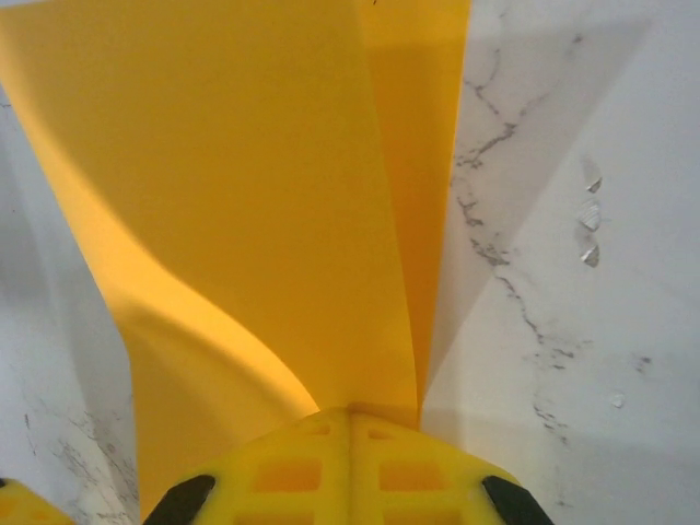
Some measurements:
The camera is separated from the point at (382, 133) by 6.6 cm.
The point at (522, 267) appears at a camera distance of 5.9 cm.
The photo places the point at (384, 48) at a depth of 6.2 cm.
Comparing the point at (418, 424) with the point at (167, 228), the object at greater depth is the point at (167, 228).
